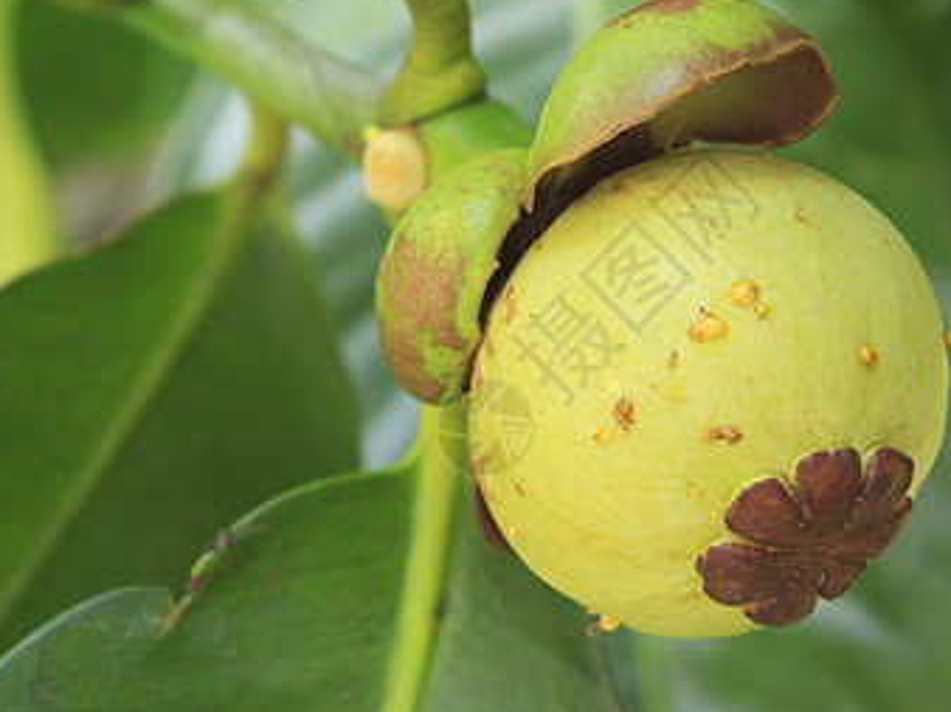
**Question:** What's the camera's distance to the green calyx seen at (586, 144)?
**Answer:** about 22cm

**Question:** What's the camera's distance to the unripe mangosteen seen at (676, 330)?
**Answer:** about 22cm

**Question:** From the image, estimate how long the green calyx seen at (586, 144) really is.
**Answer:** about 5cm

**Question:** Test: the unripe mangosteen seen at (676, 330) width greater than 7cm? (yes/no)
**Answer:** no

